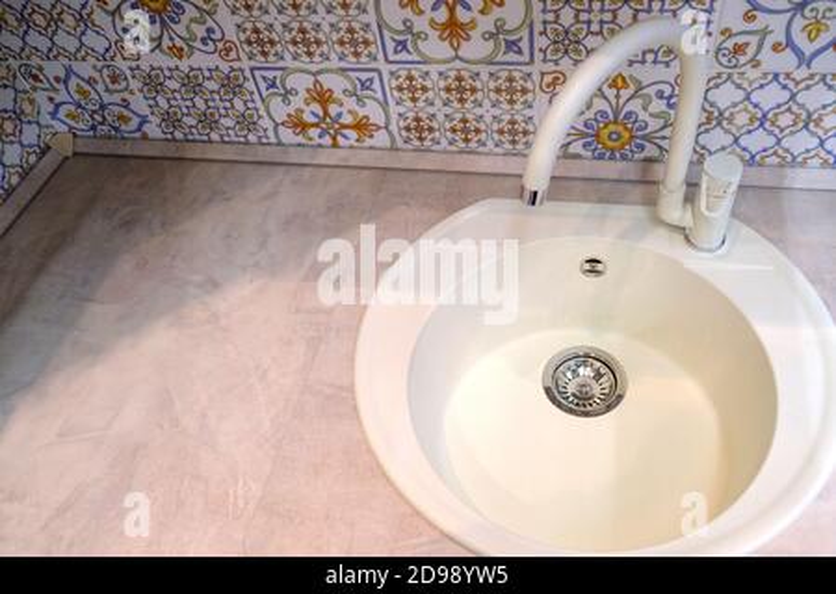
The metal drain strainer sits 1.35m from the camera.
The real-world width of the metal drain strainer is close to 0.11m.
